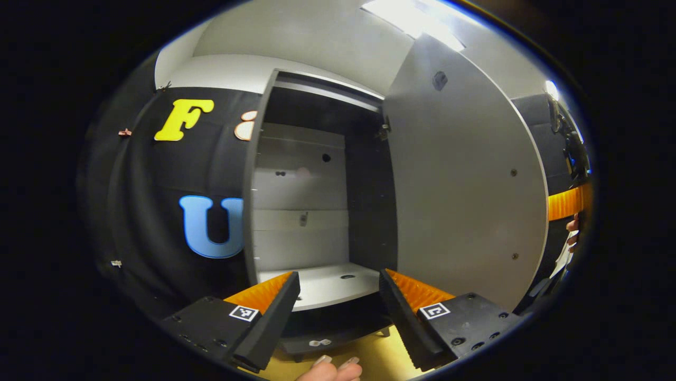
- pixel column 260, row 192 distance to camera: 20.9 inches
- pixel column 397, row 280 distance to camera: 4.6 inches
- the white shelf located at column 327, row 286 distance to camera: 15.4 inches
- the grey cabinet located at column 317, row 211 distance to camera: 24.2 inches
- pixel column 245, row 102 distance to camera: 28.6 inches
- pixel column 313, row 242 distance to camera: 23.3 inches
- depth at pixel column 271, row 210: 21.2 inches
